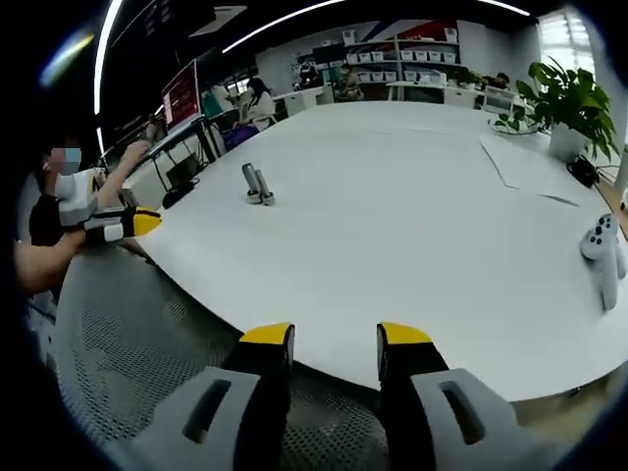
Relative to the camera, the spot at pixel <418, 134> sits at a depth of 45.9 cm.
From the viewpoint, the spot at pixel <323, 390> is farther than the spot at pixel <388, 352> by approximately 5.3 cm.
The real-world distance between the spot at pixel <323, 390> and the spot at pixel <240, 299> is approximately 12.7 cm.
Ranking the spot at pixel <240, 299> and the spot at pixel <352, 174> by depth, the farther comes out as the spot at pixel <352, 174>.
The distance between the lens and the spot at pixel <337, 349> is 14.9 cm.
